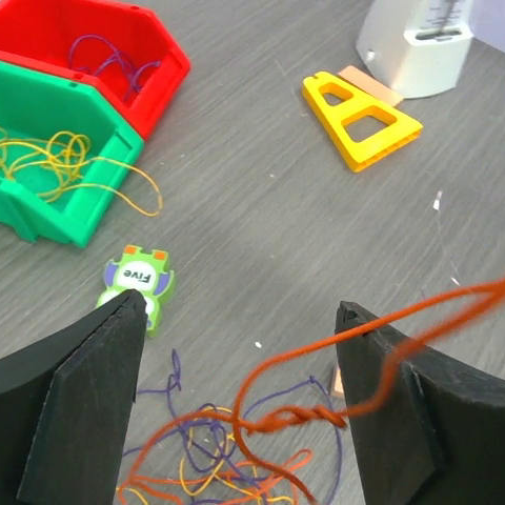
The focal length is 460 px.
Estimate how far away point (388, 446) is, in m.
0.095
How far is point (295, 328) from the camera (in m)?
0.368
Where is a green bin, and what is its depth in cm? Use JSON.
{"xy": [36, 104], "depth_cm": 40.6}
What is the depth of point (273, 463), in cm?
31.4
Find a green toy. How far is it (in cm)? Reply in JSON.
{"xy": [141, 273], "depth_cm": 36.2}
